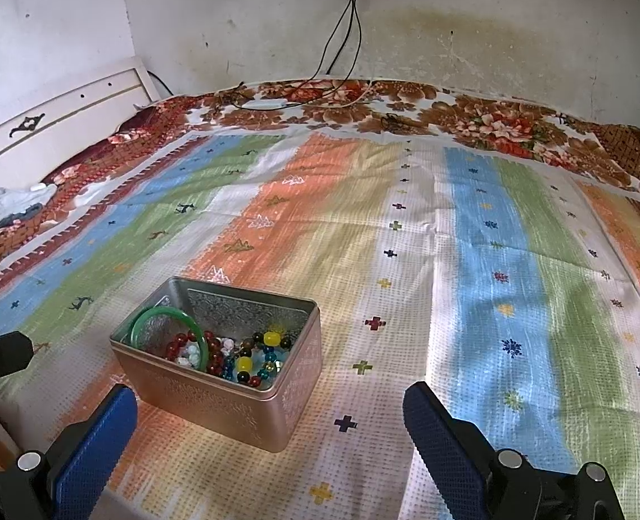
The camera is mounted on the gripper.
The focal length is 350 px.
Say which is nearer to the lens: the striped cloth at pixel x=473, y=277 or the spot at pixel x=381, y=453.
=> the spot at pixel x=381, y=453
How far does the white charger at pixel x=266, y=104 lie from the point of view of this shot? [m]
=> 1.044 meters
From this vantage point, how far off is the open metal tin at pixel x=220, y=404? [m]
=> 0.198 meters
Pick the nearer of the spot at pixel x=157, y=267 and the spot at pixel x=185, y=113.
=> the spot at pixel x=157, y=267
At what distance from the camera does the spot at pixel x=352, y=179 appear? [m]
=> 0.592 meters
